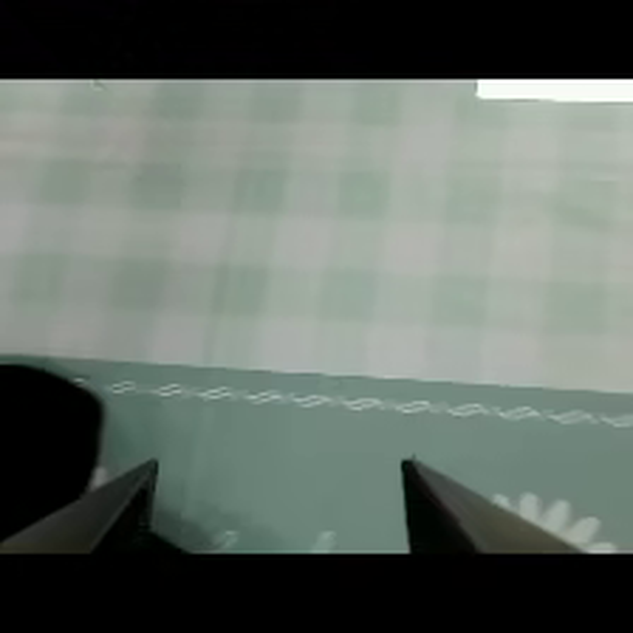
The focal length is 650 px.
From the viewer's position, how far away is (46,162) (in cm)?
52.6

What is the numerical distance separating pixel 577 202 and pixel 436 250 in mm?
108

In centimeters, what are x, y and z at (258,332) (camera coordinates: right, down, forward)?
(-1.2, -1.5, 48.5)

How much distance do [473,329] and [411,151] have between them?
0.485ft

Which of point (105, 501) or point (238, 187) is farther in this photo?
point (238, 187)

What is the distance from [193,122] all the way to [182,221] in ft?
0.277

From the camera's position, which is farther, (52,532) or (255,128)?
(255,128)

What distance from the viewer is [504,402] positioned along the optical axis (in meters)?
0.454

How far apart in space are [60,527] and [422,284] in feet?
1.259

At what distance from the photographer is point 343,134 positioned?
51.0 cm

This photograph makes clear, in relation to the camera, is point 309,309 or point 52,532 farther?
point 309,309

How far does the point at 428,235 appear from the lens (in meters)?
0.488

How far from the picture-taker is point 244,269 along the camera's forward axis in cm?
49.6

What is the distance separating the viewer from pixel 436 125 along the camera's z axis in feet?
1.649

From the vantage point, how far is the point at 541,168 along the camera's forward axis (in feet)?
1.600

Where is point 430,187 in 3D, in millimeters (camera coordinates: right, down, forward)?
(119, -125, 495)

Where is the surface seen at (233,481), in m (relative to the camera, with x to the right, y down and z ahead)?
(-0.029, 0.092, 0.456)

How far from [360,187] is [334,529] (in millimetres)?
257

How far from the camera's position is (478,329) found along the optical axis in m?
0.469

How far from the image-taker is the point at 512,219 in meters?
0.483

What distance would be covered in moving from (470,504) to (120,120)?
18.46 inches
